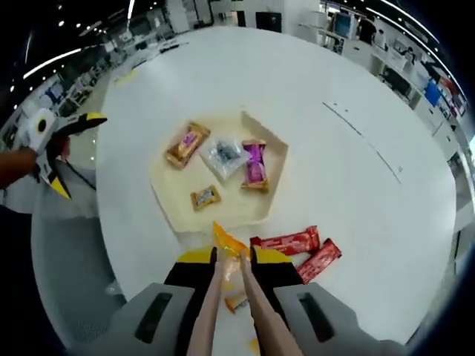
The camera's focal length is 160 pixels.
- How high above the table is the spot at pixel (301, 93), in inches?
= 0.0
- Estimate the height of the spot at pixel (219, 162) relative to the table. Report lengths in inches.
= 0.7
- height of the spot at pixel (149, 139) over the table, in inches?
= 0.0
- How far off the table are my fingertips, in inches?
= 3.1
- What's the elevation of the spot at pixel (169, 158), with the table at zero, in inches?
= 0.9
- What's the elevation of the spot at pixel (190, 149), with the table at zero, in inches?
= 0.8
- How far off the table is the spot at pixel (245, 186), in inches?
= 0.6
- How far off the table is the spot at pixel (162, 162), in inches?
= 0.9
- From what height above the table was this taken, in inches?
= 8.6
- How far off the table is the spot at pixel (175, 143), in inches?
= 1.0
